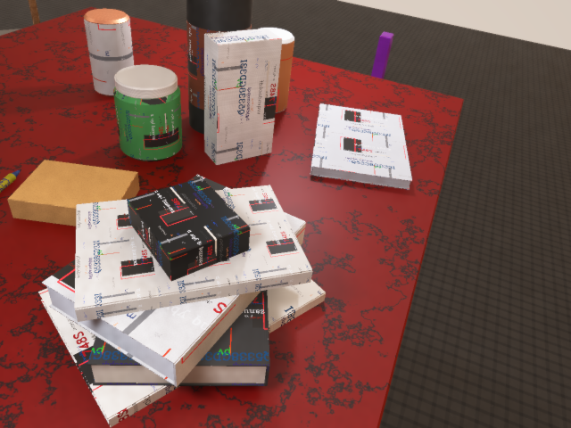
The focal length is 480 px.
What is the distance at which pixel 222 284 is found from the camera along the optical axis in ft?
1.231

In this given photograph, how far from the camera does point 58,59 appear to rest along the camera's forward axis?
882 millimetres

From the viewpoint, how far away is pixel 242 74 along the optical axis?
595 mm

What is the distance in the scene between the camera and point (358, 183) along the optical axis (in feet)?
2.159

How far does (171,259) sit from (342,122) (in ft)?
1.570

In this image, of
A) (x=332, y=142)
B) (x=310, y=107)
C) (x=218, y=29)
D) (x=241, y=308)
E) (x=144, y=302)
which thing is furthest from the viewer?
(x=310, y=107)

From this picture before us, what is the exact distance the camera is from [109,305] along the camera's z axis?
350 mm

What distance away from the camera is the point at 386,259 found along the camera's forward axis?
54.0 cm

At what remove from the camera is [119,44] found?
0.736 metres

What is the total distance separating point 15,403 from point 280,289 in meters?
0.238

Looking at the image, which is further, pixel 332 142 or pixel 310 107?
pixel 310 107

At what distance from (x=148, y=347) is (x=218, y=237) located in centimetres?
9.5

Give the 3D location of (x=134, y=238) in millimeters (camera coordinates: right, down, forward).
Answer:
(-128, 21, 406)

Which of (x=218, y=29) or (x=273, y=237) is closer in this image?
(x=273, y=237)

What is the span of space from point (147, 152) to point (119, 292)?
0.313m

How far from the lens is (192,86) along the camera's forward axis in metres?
0.688

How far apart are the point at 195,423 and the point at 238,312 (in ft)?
0.295

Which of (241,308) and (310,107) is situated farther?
(310,107)

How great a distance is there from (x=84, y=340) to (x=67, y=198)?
187mm

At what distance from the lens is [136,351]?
358mm

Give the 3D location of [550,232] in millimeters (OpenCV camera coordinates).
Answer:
(1152, 79, 2072)

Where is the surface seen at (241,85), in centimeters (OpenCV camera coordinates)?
(-5.5, -16.2, 60.3)

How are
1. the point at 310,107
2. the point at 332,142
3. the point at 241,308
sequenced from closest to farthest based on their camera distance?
the point at 241,308
the point at 332,142
the point at 310,107
